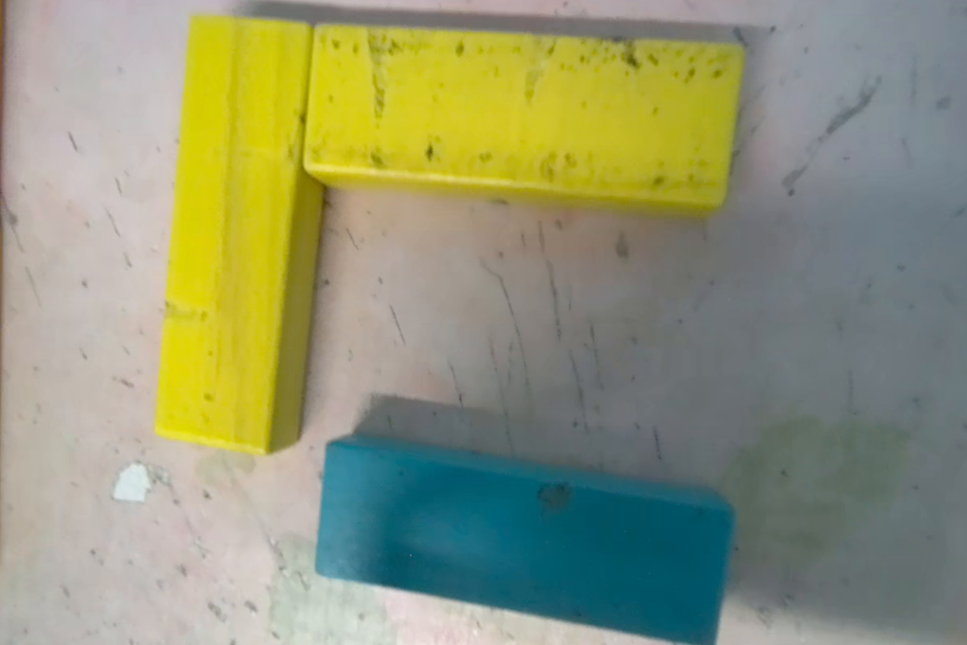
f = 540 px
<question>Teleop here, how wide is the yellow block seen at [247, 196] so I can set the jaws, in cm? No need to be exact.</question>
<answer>Roughly 3 cm.</answer>
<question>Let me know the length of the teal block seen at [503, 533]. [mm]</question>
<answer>Roughly 88 mm.</answer>
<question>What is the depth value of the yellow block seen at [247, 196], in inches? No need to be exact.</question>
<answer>Roughly 5 in.</answer>
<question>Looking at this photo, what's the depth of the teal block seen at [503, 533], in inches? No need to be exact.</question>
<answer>Roughly 5 in.</answer>
